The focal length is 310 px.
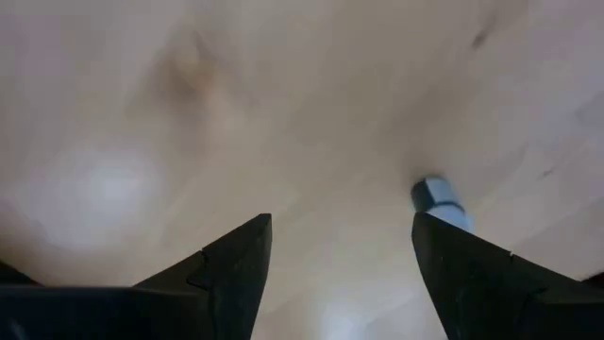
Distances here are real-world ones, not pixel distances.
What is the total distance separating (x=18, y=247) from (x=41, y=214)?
39mm

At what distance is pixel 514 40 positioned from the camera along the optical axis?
12.9 centimetres

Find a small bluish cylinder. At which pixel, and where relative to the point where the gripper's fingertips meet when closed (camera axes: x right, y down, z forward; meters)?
(441, 200), offset (0.062, -0.004, 0.052)

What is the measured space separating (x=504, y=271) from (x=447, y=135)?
3.89 inches

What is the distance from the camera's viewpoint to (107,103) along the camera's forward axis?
0.15m

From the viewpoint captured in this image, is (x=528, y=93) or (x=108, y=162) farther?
(x=108, y=162)

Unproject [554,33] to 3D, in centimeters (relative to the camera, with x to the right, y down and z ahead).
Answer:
(10.5, -5.9, 12.7)

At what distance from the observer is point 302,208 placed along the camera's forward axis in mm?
174

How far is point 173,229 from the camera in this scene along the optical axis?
0.609 ft

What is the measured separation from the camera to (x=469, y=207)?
6.60 inches

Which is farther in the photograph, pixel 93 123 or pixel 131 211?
pixel 131 211

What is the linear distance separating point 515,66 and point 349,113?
75 mm

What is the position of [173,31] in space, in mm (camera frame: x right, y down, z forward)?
(-59, -63, 135)

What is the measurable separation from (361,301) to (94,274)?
0.18 m

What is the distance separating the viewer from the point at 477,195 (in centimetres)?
16.4

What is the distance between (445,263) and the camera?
7.4cm

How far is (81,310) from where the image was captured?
34 millimetres

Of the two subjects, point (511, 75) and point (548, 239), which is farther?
point (548, 239)
